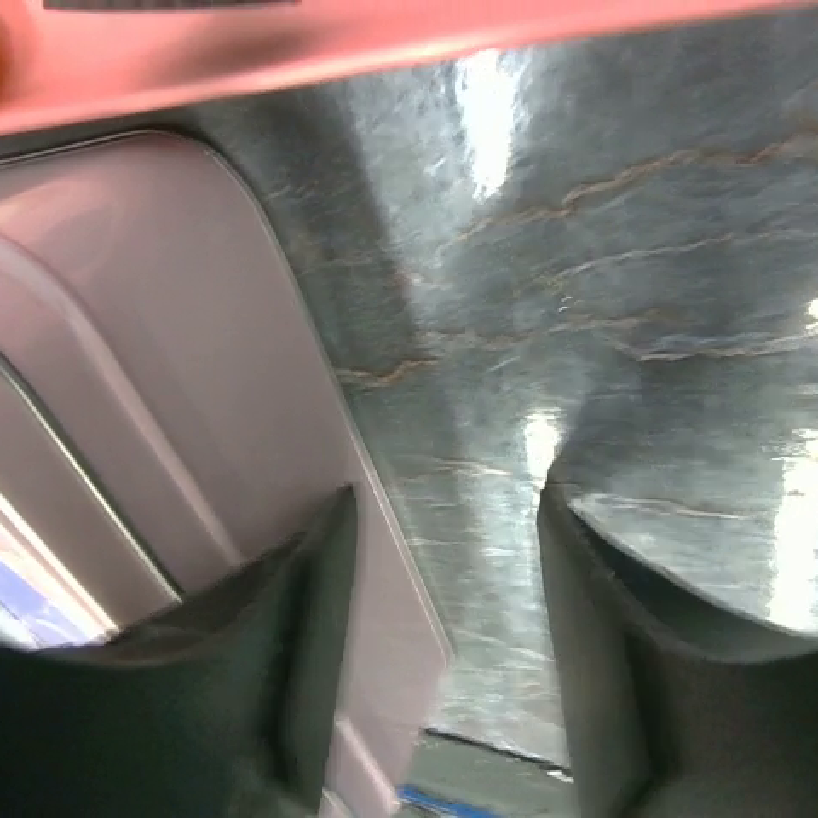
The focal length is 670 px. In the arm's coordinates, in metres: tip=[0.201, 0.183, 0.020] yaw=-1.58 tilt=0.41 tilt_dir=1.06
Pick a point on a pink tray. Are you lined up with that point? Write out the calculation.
Pink tray: at (74, 67)
Going straight down, the gripper lands at: (461, 476)
Gap right in the image ≈ -0.068 m
Gap up in the image ≈ 0.084 m
Image right, in the arm's axes = (cos(yaw), sin(yaw)) = (cos(-1.58), sin(-1.58)) = (-0.009, -1.000)
Image up, in the arm's axes = (-sin(yaw), cos(yaw)) = (1.000, -0.009)
Move = gap right * image right + gap up * image up = -0.068 * (-0.009, -1.000) + 0.084 * (1.000, -0.009) = (0.085, 0.067) m
Goal = tip + move = (0.201, 0.183) + (0.085, 0.067) = (0.286, 0.250) m
Length of the move = sqrt(0.085^2 + 0.067^2) = 0.108 m
Lined up (within 0.02 m)? 0.108 >= 0.02, so no
